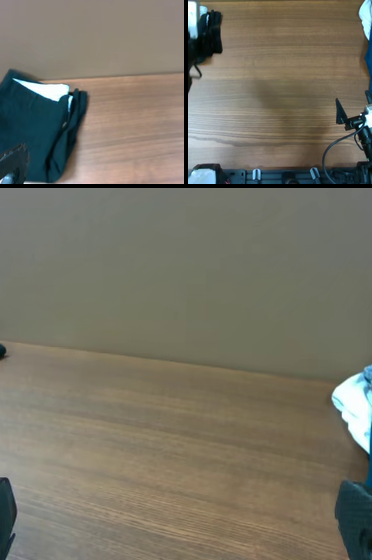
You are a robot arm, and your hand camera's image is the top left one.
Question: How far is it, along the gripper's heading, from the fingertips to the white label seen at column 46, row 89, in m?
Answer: ~0.371 m

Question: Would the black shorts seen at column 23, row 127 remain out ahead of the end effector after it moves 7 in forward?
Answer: Yep

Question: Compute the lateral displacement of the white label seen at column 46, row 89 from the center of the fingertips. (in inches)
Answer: 7.4 in left

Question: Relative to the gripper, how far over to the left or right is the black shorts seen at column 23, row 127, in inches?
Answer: 8.8 in left

